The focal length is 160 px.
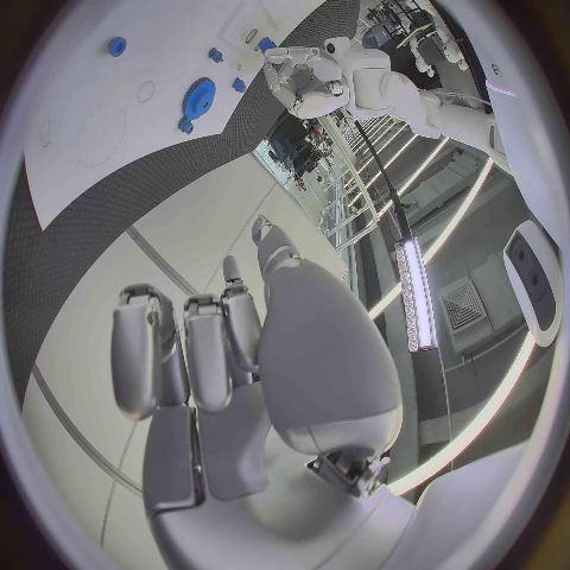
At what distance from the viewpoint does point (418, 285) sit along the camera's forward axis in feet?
1.618

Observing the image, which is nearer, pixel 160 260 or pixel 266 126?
pixel 266 126

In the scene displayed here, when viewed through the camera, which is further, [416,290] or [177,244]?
[177,244]

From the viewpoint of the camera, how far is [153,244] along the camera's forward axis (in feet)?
2.253

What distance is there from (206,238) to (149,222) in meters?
0.361

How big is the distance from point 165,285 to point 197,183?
0.541 metres

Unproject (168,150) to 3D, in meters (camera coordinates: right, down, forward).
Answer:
(-0.190, -0.183, 0.198)

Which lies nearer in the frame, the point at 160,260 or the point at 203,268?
the point at 160,260

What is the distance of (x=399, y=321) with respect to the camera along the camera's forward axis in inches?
77.80

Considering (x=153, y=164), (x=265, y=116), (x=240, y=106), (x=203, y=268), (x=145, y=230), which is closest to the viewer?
(x=153, y=164)

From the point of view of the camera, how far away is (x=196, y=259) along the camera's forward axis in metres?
0.893

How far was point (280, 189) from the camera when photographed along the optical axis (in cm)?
130.1

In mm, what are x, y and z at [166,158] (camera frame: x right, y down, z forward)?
(-202, -180, 211)

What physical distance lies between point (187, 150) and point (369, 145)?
0.833 meters

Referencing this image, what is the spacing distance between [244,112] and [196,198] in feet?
2.352

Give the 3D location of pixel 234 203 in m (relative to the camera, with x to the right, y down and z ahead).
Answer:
(-0.330, -0.473, 1.091)

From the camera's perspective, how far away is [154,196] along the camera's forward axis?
0.825 feet

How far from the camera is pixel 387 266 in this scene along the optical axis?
2.436 metres

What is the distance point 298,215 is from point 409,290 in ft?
3.537

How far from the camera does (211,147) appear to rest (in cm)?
32.8

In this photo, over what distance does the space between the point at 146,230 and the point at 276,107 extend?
77.4 centimetres

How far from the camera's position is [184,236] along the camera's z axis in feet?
2.719

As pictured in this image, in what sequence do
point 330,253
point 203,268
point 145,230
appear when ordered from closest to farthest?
point 145,230
point 203,268
point 330,253
